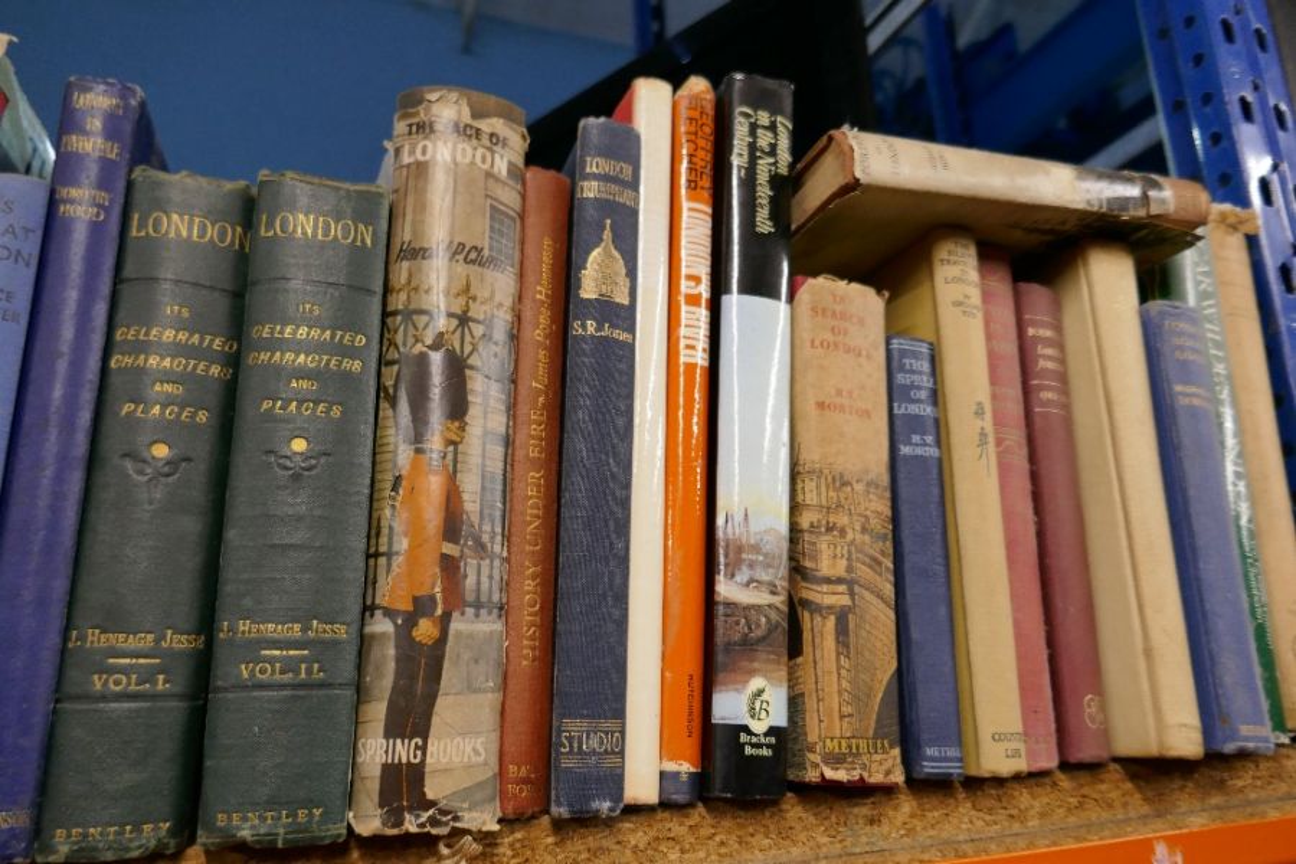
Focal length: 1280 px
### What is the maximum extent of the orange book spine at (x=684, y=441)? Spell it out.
Ten inches.

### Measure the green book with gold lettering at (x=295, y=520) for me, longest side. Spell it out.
Eight inches.

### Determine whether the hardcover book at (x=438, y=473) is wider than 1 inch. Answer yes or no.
Yes.

